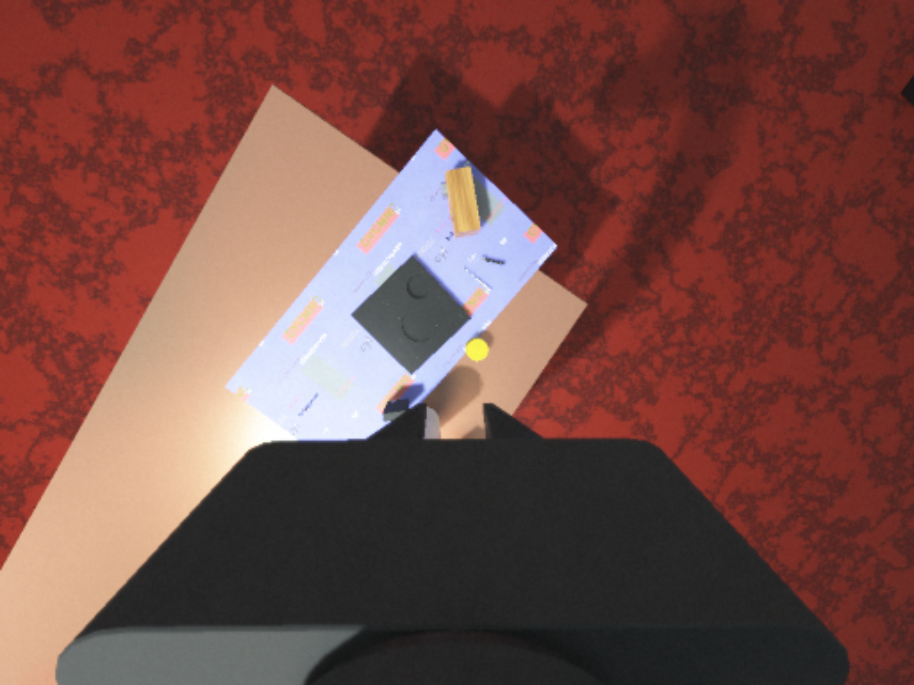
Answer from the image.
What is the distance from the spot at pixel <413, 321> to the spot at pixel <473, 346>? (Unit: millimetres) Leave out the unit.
95
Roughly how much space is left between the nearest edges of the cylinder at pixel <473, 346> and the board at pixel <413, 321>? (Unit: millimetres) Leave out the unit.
22
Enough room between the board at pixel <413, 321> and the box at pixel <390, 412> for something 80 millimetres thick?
No.
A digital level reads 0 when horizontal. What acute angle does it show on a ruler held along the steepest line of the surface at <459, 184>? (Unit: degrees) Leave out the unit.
1
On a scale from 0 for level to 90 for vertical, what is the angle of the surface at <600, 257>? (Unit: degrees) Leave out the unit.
0
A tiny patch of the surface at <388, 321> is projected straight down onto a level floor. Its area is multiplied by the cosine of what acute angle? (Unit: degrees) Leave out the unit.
0
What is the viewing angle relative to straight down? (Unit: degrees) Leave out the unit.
9
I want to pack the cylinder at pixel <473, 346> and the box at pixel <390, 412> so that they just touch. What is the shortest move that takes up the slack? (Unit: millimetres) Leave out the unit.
111
